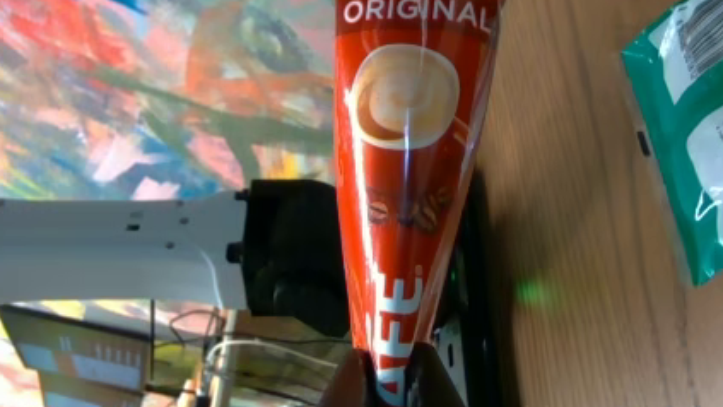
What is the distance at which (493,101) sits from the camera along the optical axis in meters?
0.451

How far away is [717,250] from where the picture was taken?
0.219 meters

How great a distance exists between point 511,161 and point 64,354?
1561 millimetres

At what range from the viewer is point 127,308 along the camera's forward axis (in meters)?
1.435

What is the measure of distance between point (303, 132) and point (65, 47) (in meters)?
0.441

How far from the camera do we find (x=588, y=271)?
11.92 inches

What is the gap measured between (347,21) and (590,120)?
0.279 metres

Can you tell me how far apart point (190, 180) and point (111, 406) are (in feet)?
3.862

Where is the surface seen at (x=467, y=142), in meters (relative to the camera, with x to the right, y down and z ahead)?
(0.017, -0.010, 0.088)

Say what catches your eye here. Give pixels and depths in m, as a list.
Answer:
- sachet (412,91): 0.086 m

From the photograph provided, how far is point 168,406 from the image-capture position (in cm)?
203.0

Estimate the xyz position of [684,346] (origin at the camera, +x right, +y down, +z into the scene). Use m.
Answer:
(0.141, 0.062, 0.236)

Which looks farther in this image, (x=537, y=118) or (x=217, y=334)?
(x=217, y=334)

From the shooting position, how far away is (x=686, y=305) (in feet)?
0.787

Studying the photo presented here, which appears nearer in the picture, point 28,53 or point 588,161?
point 588,161

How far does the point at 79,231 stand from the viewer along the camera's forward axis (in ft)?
1.102

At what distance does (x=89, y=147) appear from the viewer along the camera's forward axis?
117.1cm

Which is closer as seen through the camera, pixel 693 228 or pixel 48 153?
pixel 693 228
